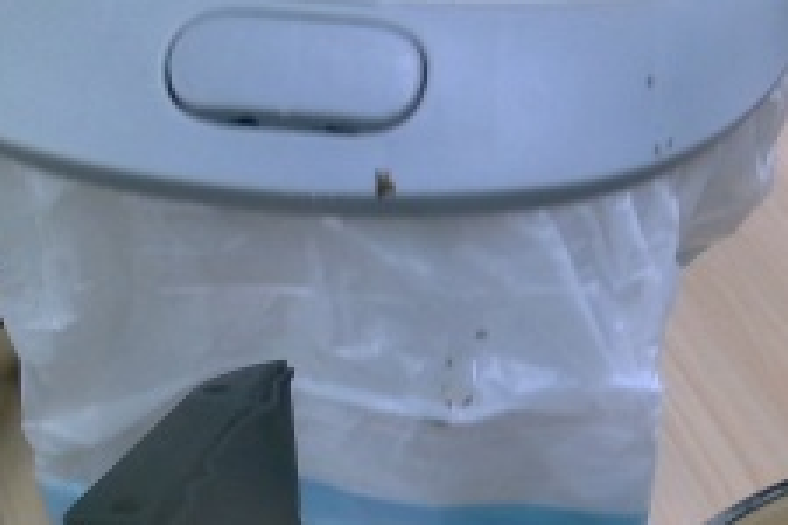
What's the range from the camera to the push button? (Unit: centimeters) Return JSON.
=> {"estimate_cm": 12.2}
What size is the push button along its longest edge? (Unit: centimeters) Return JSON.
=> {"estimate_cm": 4.1}
